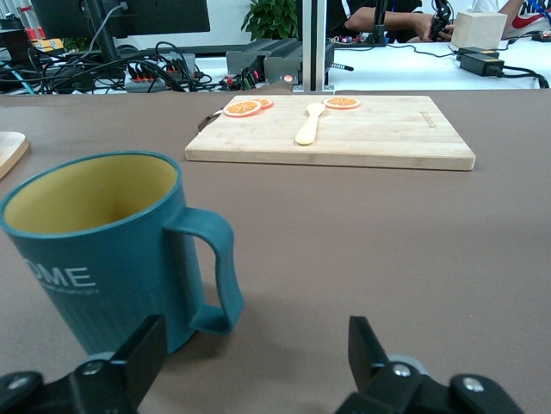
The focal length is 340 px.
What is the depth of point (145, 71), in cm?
73.6
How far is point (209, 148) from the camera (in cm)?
40.0
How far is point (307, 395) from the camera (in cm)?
16.9
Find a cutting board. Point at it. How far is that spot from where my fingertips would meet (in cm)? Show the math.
Where the fingertips would meet: pixel (257, 337), depth ≈ 16.4 cm
Cutting board: pixel (379, 137), depth ≈ 40.8 cm
Ahead = object depth - fingertip depth = 40.8 - 16.4 = 24.4 cm
Right of the fingertips ≈ 13.4 cm
Down from the fingertips ≈ -15.2 cm
Total distance = sqrt(ahead^2 + right^2 + down^2) = sqrt(24.4^2 + 13.4^2 + (-15.2)^2) = 31.7 cm
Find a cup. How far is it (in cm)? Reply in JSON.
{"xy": [104, 247], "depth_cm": 13.6}
